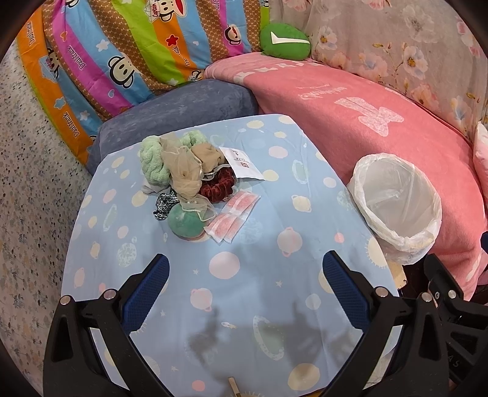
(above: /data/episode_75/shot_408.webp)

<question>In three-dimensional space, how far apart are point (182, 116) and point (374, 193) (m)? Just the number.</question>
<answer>0.732</answer>
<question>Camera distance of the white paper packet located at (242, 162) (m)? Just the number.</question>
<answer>0.384</answer>
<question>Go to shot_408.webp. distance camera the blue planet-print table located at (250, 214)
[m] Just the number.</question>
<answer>0.333</answer>
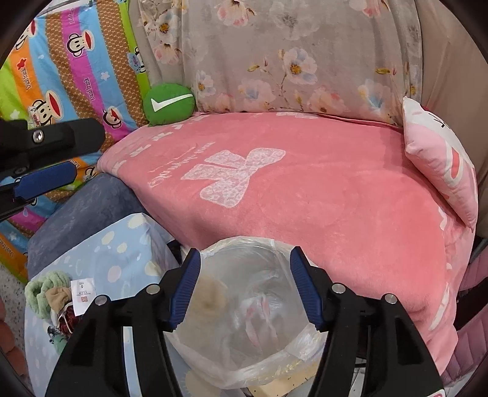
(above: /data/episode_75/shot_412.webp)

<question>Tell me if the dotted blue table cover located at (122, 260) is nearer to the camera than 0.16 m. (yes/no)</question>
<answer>No</answer>
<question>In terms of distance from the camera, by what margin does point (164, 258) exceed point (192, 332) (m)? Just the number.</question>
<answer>0.165</answer>
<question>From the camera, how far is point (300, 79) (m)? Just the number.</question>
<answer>0.664</answer>
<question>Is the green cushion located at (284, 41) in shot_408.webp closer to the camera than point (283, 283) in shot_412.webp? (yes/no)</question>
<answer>No</answer>
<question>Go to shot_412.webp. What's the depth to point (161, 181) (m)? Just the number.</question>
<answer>0.521</answer>
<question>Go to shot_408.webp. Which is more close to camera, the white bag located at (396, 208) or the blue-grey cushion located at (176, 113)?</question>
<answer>white bag</answer>
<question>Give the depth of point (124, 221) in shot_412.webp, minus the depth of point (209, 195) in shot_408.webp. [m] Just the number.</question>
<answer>0.162</answer>
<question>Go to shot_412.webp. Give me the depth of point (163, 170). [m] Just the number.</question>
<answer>0.576</answer>
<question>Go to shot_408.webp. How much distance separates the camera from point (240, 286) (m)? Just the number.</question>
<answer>0.256</answer>
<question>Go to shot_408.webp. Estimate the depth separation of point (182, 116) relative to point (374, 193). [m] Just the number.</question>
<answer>0.215</answer>
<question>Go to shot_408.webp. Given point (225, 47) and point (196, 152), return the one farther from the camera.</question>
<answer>point (225, 47)</answer>
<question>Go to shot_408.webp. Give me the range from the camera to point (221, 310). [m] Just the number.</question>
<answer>0.234</answer>
